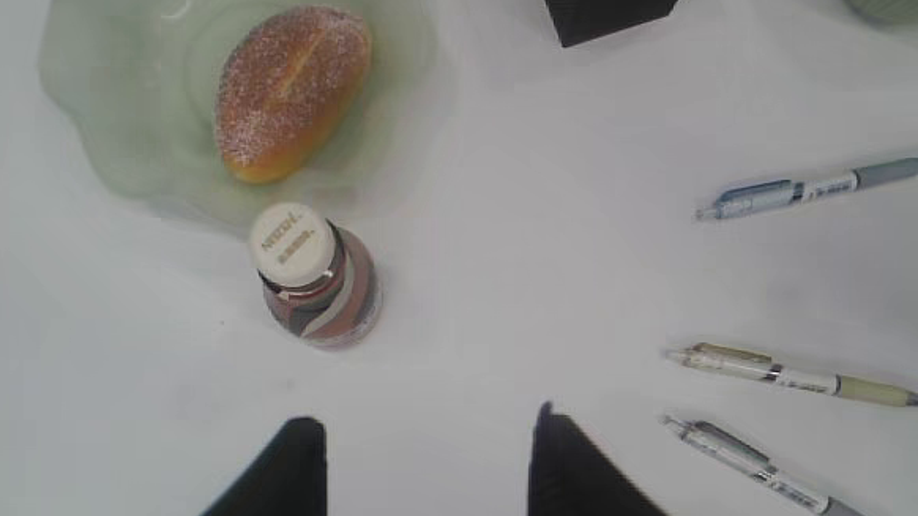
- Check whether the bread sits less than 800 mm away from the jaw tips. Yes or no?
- yes
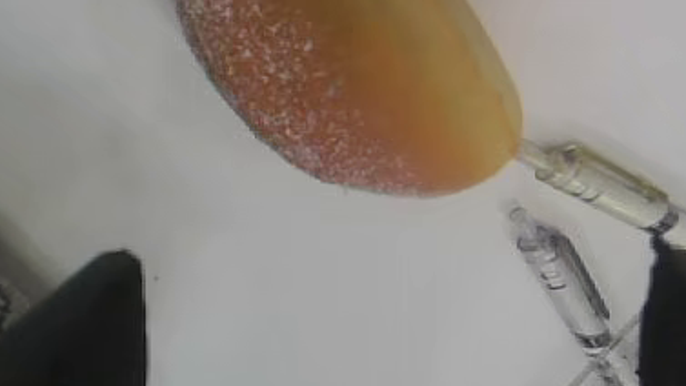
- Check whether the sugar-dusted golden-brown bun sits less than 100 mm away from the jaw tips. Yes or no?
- yes
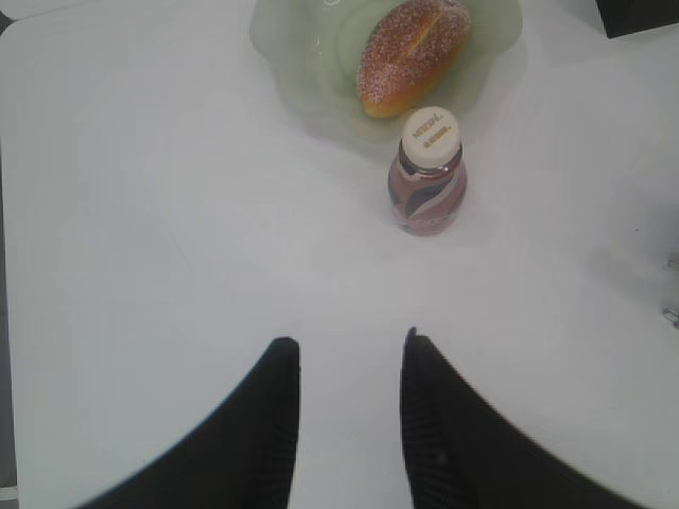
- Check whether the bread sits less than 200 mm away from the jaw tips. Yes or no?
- no
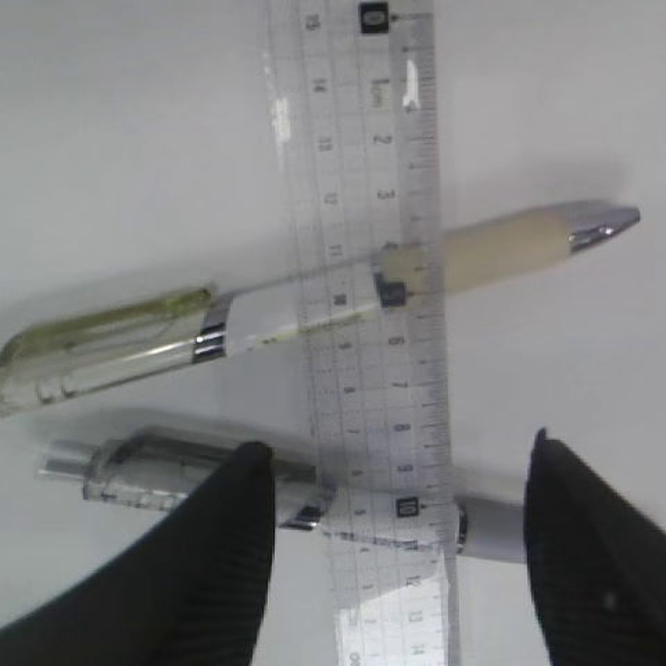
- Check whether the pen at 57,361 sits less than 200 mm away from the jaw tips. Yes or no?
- yes
